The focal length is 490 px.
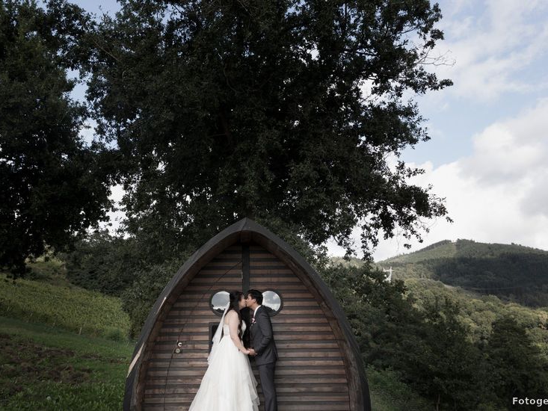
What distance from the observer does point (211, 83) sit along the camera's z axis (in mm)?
15554

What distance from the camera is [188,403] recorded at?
270 inches

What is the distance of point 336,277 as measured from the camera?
15991 millimetres

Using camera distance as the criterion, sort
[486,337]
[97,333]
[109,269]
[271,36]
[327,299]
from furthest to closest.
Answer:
1. [486,337]
2. [97,333]
3. [109,269]
4. [271,36]
5. [327,299]

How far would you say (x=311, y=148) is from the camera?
1539 cm

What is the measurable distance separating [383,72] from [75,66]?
1176cm

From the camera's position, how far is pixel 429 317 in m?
25.8

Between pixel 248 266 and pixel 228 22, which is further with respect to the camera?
pixel 228 22

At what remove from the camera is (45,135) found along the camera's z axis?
19700 millimetres

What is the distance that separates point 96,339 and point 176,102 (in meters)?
15.4

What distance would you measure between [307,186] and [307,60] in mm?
4994

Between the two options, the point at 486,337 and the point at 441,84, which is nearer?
the point at 441,84

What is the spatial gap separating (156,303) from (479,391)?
2109cm

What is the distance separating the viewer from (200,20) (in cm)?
1610

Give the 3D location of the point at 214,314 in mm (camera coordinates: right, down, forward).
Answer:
(-872, 1597, 7142)

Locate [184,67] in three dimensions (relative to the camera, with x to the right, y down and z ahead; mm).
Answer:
(-2733, -4201, 14916)

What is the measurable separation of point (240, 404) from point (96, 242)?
32.9 metres

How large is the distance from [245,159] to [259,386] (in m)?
10.1

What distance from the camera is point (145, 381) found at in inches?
270

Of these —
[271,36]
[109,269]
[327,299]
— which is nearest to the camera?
[327,299]

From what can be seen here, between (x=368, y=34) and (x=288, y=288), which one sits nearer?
(x=288, y=288)

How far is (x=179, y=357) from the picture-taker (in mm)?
7008

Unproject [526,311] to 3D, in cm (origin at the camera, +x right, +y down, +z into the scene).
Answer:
(3302, 1393, 6478)
